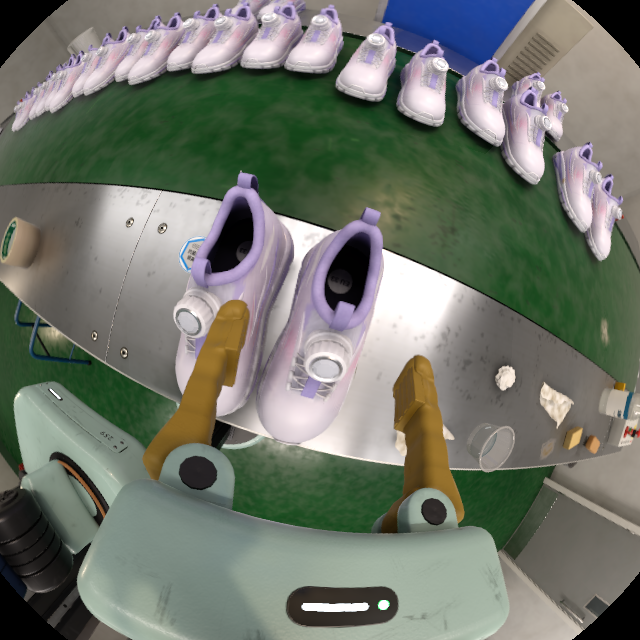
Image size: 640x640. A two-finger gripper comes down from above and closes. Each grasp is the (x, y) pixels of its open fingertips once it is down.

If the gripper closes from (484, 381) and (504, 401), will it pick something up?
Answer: No

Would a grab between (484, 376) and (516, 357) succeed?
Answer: No

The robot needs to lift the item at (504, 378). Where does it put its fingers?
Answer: [[497, 396], [506, 358]]

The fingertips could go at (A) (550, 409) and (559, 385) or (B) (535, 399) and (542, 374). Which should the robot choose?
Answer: A

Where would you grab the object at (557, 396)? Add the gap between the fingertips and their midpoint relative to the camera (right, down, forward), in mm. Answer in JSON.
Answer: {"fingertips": [[551, 408], [558, 386]], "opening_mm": 44, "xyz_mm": [441, 145, 292]}

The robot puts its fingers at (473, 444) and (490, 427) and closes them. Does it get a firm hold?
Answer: No

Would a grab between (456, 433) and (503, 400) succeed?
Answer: No

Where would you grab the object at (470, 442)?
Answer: [[462, 449], [503, 422]]

